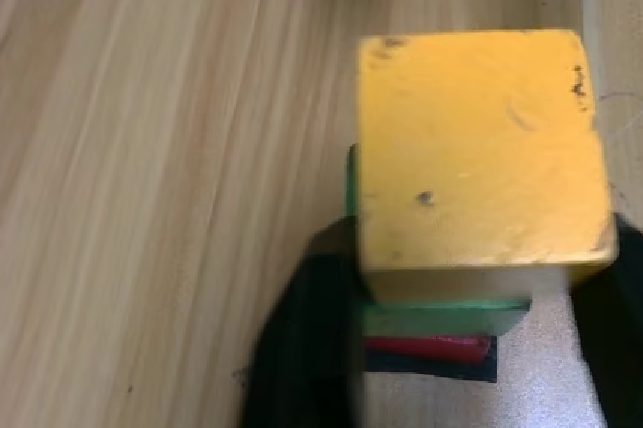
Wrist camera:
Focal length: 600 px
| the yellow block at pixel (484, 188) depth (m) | 0.098 |
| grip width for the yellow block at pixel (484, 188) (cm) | 4.1 |
